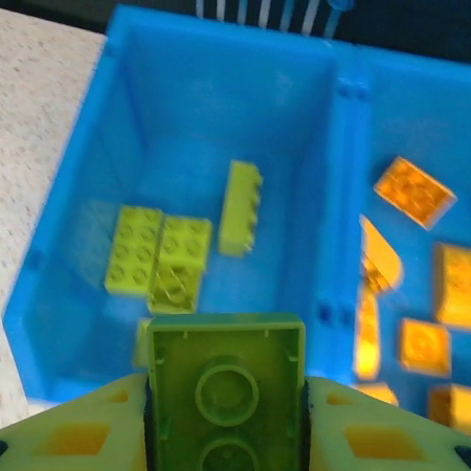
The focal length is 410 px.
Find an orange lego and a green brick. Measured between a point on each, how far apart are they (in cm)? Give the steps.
Orange lego: at (405, 185), depth ≈ 31.5 cm
Green brick: at (226, 372), depth ≈ 7.9 cm
Gap across the image ≈ 15.9 cm
Depth gap = 31.5 − 7.9 = 23.6 cm
Straight-line distance = √(gap across the image² + depth gap²) = √(15.9² + 23.6²) = 28.5 cm
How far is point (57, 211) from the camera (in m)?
0.213
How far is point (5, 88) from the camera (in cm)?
36.5
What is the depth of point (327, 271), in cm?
20.0
